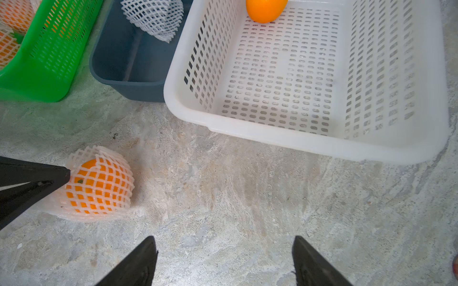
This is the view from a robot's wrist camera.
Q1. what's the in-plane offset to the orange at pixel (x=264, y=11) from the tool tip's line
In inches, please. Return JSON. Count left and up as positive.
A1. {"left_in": -2.9, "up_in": 6.6}

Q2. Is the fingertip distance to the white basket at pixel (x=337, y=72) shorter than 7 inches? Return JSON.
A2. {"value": false}

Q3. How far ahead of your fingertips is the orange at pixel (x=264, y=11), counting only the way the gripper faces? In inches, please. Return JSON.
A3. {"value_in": 11.6}

